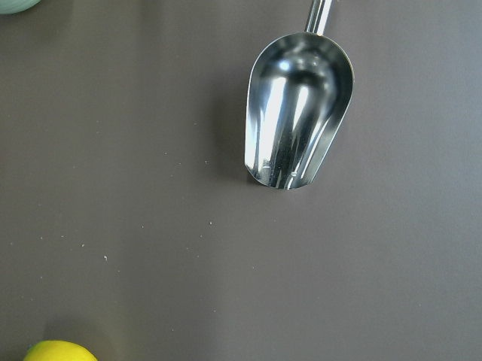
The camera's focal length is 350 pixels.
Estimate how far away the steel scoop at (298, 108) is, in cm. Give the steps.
Real size ≈ 15.5 cm
Opposite edges: (290, 188), (307, 24)
Size in pixels = √((307 − 290)² + (188 − 24)²) = 165 px
Depth = focal length × real size / size in pixels = 350 × 15.5 / 165 = 32.9 cm
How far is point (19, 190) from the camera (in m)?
0.37
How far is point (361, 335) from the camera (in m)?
0.33
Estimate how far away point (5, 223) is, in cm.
36.3
